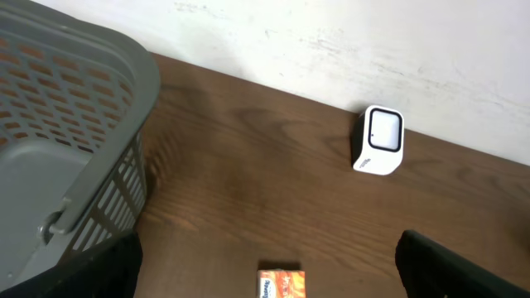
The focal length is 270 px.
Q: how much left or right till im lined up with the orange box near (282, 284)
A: right: 2.4 centimetres
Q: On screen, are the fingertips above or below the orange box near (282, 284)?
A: above
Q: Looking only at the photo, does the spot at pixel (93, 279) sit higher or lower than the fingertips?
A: lower
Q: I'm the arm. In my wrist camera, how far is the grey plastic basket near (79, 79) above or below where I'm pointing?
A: up: 0.3 centimetres
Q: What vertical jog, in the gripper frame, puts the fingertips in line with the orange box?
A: down: 28.9 centimetres
